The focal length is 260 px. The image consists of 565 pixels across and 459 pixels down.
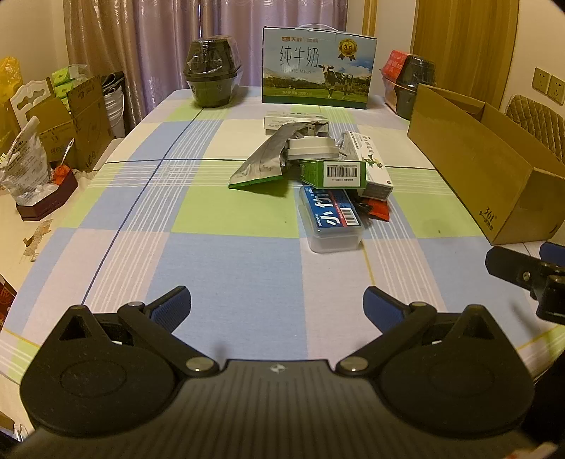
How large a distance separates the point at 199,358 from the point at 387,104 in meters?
0.798

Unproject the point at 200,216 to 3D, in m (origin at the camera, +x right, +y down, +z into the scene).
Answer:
(-0.092, -0.011, 0.307)

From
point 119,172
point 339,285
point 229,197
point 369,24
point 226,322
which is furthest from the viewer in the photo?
point 369,24

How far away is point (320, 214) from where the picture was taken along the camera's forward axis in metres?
0.266

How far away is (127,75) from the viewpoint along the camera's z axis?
1.214 meters

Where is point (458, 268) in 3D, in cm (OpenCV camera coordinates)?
(21.0, 5.1, 25.2)

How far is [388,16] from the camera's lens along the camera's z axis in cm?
69.2

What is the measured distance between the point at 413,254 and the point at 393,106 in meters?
0.523

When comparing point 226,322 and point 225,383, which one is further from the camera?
point 226,322

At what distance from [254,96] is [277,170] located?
431mm

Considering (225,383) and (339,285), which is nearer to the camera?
(225,383)

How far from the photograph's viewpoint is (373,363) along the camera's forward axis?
0.194 feet

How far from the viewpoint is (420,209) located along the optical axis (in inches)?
13.01

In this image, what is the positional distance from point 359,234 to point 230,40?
1.831 feet

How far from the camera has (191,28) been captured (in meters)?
1.099

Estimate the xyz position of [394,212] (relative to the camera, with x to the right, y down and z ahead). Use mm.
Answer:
(152, -16, 322)

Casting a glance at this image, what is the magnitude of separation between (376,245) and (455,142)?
0.251 m

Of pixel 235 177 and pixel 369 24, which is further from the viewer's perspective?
pixel 369 24

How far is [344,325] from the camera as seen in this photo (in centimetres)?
20.9

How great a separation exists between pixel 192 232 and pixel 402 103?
1.948 feet

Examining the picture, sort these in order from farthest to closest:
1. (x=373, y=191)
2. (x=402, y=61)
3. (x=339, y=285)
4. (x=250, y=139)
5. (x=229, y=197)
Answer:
(x=402, y=61) > (x=250, y=139) > (x=229, y=197) > (x=373, y=191) > (x=339, y=285)

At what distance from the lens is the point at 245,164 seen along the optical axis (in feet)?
1.151

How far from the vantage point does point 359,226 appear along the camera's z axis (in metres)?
0.258
